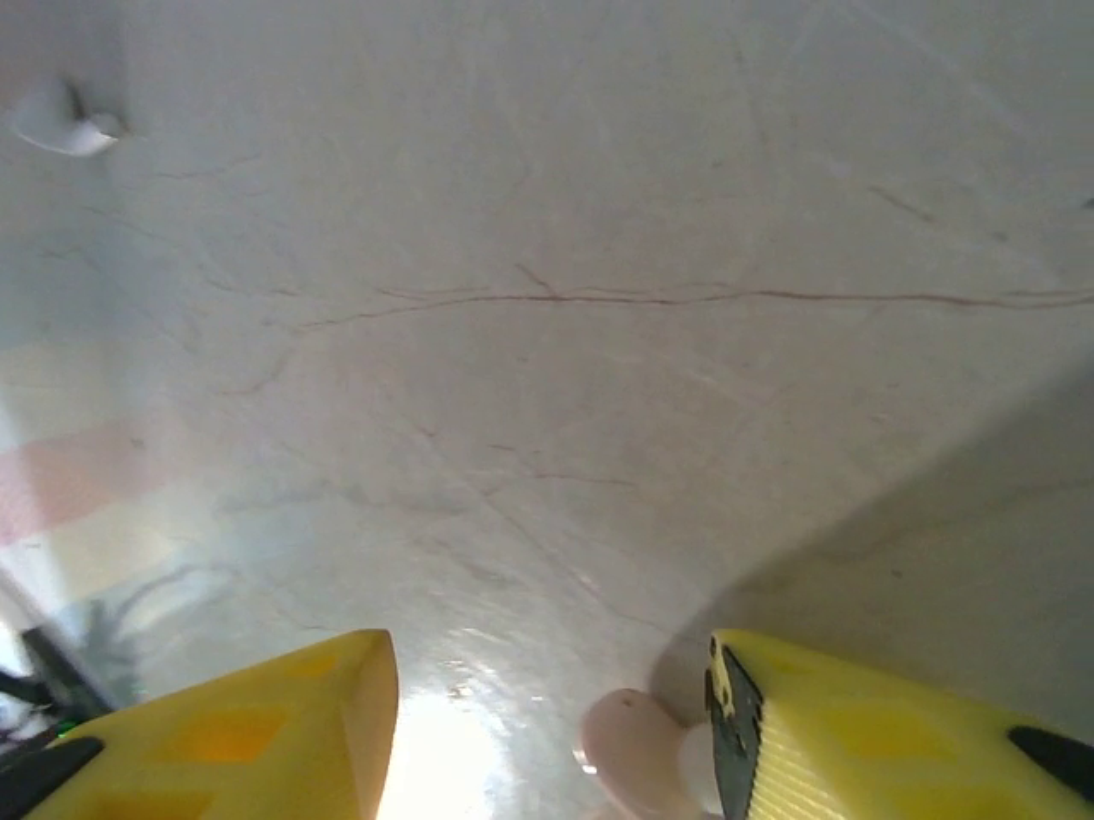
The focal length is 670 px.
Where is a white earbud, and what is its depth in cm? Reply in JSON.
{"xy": [69, 122], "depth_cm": 15.9}
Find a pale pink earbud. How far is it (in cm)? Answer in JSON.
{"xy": [636, 752], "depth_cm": 10.2}
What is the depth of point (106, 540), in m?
0.262
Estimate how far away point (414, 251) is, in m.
0.109
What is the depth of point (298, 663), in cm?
7.9
